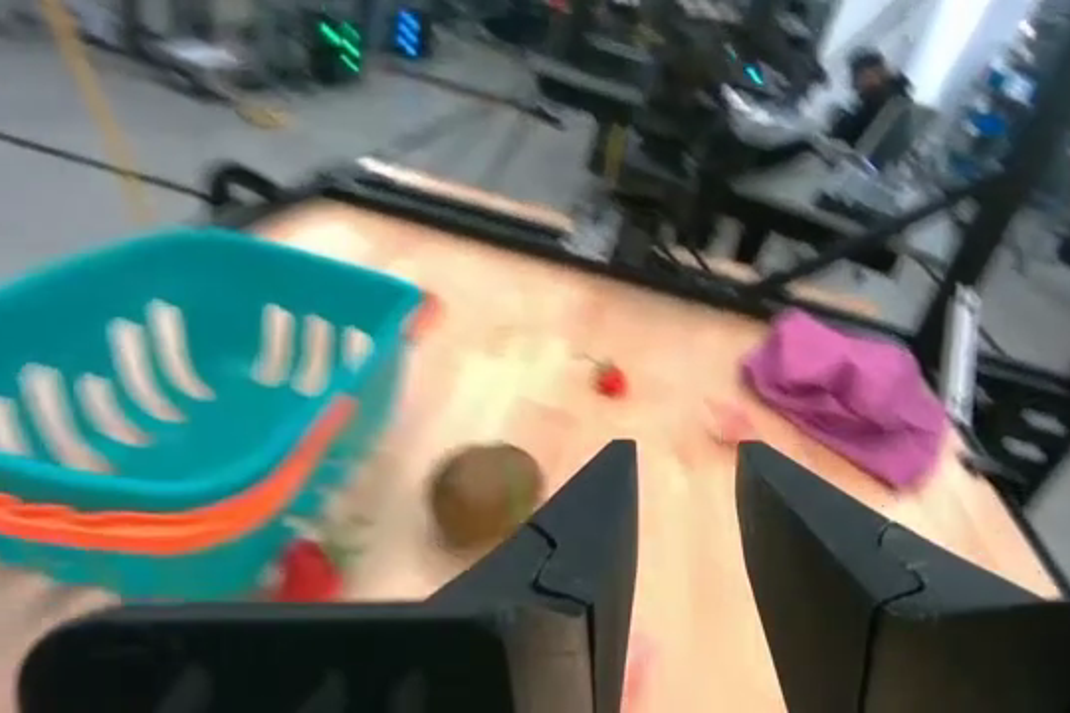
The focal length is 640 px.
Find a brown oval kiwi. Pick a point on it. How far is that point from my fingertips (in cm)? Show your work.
Where the fingertips would meet: pixel (692, 474), depth ≈ 11.0 cm
Brown oval kiwi: pixel (484, 484), depth ≈ 34.3 cm
Ahead = object depth - fingertip depth = 34.3 - 11.0 = 23.3 cm
Right of the fingertips ≈ -8.9 cm
Down from the fingertips ≈ 4.6 cm
Distance = sqrt(ahead^2 + right^2 + down^2) = sqrt(23.3^2 + (-8.9)^2 + 4.6^2) = 25.4 cm
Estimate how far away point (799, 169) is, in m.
1.21
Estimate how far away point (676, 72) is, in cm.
55.9
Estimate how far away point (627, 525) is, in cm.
8.1
